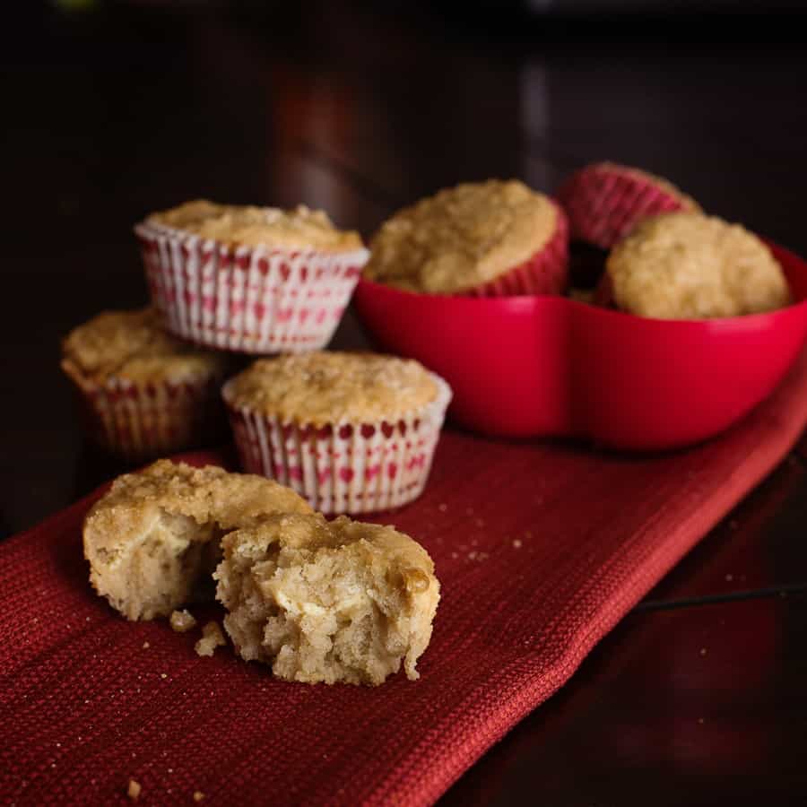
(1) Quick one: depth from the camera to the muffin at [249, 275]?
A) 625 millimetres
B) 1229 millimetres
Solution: A
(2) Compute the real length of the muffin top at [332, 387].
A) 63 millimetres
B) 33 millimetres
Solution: A
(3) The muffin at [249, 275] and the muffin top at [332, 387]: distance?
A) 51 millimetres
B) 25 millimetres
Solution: A
